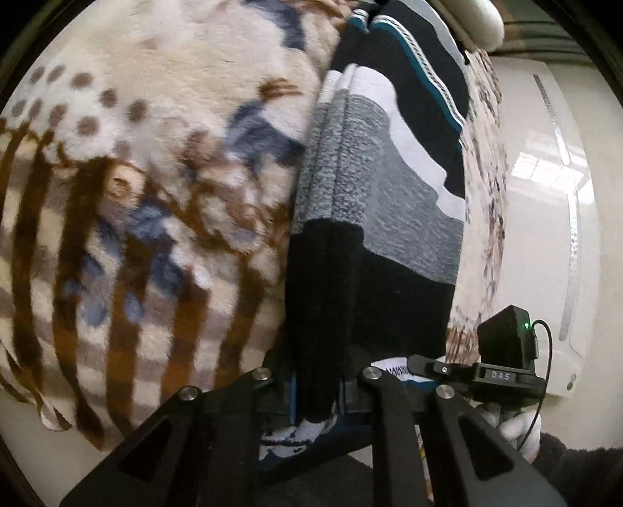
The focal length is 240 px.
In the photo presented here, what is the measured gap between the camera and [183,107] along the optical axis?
0.071 meters

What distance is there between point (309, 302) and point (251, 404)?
0.046 metres

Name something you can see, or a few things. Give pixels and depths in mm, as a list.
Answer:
- small knitted sweater (373, 218): 132 mm
- fleece blanket (155, 155): 68 mm

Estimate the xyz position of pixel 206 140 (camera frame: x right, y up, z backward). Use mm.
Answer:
(-45, 51, -81)

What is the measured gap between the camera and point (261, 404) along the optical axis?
72mm

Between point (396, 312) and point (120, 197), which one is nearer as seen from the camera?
point (120, 197)

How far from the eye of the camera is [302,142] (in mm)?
109

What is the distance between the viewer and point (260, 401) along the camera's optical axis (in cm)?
7.3

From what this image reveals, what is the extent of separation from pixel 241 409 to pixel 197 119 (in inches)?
4.33

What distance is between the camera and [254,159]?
3.83 inches

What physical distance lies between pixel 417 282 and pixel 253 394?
0.144 meters

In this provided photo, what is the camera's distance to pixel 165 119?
0.067 m

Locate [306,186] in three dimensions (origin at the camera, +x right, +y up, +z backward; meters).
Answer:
(-0.004, 0.033, -0.099)

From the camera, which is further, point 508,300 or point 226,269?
point 508,300

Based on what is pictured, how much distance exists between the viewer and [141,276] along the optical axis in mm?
73

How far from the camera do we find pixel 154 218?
7.3cm

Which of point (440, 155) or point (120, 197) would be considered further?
point (440, 155)

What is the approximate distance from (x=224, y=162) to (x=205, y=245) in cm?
3.6
